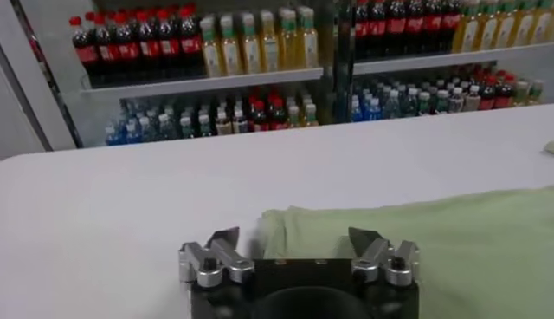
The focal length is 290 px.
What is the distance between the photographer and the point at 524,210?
0.254 metres

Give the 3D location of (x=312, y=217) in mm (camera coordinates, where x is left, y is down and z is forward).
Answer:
(-32, 49, 264)

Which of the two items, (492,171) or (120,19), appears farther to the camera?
(120,19)

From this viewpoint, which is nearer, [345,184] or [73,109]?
[345,184]

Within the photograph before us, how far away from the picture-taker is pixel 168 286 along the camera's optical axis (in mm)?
210

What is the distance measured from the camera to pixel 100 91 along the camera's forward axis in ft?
3.376

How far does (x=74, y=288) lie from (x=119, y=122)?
3.622 ft

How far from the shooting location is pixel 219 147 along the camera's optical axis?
0.385 metres

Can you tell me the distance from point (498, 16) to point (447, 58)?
9.49 inches

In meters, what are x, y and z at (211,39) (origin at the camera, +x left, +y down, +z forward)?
(0.234, -0.444, 1.014)

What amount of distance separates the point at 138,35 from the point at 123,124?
369 millimetres

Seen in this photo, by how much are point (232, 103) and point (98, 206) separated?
40.53 inches

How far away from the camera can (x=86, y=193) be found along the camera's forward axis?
31.6 cm

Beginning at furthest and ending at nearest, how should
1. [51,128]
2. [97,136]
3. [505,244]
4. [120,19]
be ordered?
[51,128] > [97,136] > [120,19] > [505,244]

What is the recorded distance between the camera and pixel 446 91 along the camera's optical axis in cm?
119.5

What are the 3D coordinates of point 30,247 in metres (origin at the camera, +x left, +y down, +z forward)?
(0.218, 0.073, 0.251)

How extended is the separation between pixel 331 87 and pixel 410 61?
0.321 meters

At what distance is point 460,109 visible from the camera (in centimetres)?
121.4

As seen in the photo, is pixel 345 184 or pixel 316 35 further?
pixel 316 35

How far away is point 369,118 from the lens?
1.190 metres

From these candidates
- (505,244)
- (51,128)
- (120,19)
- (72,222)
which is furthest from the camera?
(51,128)

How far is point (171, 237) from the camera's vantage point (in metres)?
0.253

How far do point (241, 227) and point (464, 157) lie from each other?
273mm
